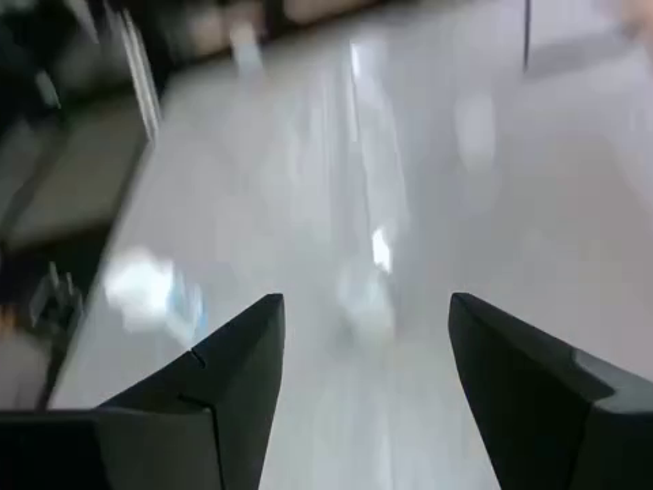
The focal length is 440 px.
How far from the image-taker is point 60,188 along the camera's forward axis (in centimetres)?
58.9

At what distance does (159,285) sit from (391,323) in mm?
170

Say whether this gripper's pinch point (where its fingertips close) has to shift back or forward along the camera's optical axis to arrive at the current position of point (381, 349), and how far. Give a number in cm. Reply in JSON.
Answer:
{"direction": "forward", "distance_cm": 19.7}

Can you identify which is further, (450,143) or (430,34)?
(430,34)

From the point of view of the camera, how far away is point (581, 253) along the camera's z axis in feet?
0.984

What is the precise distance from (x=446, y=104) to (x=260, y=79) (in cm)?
26.8

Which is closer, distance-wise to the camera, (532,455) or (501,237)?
(532,455)

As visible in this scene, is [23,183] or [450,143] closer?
[450,143]

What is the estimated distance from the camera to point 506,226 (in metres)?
0.332

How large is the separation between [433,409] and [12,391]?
14.00 inches

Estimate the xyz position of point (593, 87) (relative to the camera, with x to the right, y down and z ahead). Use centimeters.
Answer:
(23.9, -14.1, 38.8)

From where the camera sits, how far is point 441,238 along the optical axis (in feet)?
1.132

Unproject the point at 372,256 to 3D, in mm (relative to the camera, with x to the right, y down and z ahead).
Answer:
(37, 9, 355)

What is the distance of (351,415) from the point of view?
0.285 metres

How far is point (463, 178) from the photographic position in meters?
0.373

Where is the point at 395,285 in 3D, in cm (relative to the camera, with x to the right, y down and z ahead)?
(5.2, 3.0, 33.3)

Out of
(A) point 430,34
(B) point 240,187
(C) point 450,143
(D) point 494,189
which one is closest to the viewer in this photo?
(D) point 494,189

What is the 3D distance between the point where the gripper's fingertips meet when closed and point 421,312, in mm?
213

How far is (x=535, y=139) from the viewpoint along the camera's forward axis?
37.5cm

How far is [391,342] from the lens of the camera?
0.307 metres

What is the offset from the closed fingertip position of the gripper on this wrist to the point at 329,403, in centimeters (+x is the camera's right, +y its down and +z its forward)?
(-1.1, 8.7, 18.6)

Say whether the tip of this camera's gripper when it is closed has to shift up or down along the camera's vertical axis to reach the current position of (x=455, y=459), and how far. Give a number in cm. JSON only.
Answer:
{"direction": "down", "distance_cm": 10.5}

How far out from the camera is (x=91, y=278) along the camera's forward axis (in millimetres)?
454

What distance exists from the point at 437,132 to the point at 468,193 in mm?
86

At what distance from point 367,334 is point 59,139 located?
0.617 meters

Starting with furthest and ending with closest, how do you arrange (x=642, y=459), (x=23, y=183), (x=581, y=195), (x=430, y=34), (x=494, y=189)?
1. (x=23, y=183)
2. (x=430, y=34)
3. (x=494, y=189)
4. (x=581, y=195)
5. (x=642, y=459)

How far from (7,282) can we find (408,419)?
43.4cm
